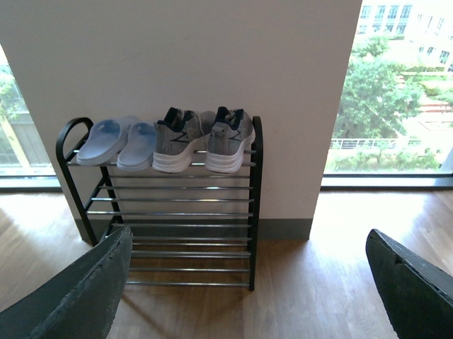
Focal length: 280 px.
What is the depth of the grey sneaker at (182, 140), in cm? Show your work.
True span ≈ 14.3 cm
Edge pixels: (179, 171), (185, 111)
Apparent span = √((185 − 179)² + (171 − 111)²) = 60 px
Distance = focal length × true span ÷ apparent span = 280 × 14.3 ÷ 60 = 66.7 cm
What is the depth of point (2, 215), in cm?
121.5
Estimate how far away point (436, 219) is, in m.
1.22
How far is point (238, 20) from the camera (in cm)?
61.3
